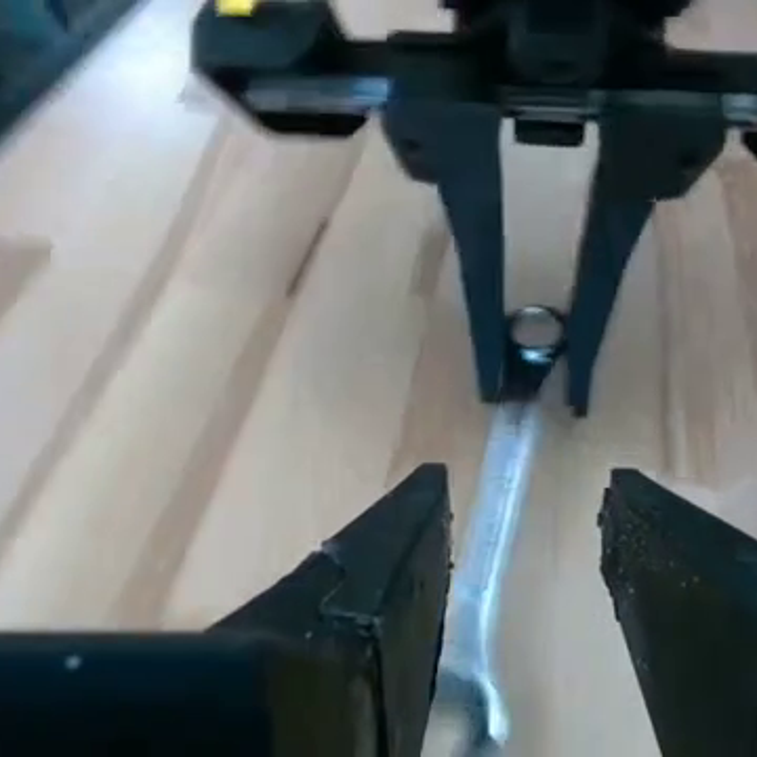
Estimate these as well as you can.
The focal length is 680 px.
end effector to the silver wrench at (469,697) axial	0.8 in
